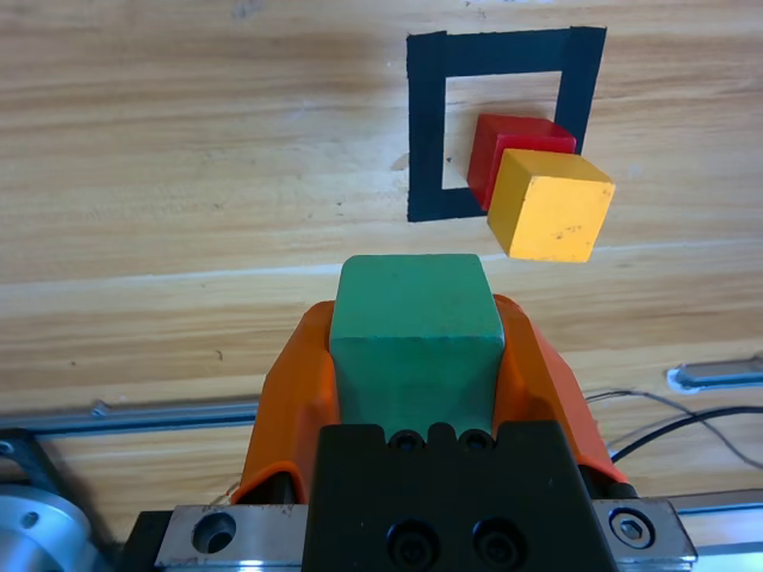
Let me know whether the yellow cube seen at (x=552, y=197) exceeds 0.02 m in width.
Yes
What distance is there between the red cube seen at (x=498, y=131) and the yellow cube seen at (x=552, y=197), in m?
My estimate is 0.050 m.
